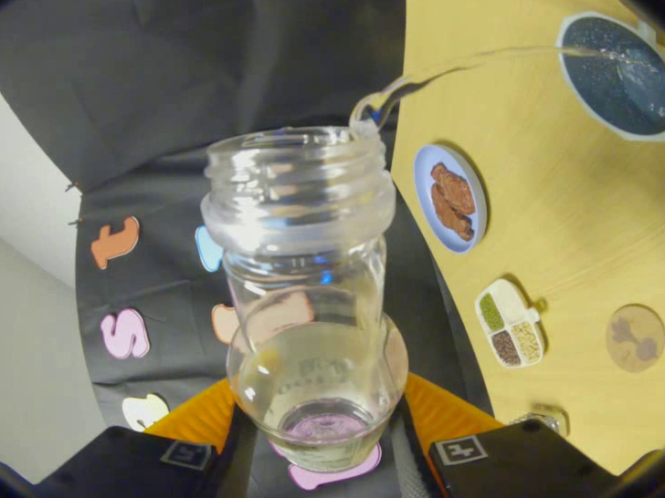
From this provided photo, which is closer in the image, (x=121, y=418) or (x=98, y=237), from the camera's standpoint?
(x=121, y=418)

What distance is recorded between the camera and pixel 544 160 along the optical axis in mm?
232

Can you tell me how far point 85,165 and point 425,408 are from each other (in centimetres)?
142.7

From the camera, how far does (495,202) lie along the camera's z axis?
0.345 m

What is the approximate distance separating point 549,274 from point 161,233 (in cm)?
110.1

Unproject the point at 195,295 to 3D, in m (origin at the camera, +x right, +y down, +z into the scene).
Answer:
(-0.418, 0.164, 0.841)

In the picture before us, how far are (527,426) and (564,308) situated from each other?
27.3 centimetres

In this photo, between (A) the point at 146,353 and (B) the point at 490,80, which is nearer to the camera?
(B) the point at 490,80

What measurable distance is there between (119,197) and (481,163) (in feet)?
4.335

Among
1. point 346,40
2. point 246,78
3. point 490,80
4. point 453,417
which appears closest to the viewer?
point 453,417

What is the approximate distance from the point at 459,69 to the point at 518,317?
0.387 metres

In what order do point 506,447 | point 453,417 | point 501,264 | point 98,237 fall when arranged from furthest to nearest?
point 98,237, point 501,264, point 453,417, point 506,447

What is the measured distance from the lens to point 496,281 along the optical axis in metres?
0.385

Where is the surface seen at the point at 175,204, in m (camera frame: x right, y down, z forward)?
(-0.579, -0.191, 0.993)

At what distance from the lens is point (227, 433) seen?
0.082 metres

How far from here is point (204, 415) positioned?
0.296 feet

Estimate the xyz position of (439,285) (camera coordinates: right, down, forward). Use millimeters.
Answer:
(278, 109, 737)

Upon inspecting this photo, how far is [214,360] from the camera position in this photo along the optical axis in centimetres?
75.4

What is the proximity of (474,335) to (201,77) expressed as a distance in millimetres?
1038

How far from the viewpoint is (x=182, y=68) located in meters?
0.637

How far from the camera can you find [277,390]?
3.50 inches

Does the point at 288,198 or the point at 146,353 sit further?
the point at 146,353

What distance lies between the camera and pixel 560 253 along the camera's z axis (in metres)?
0.248
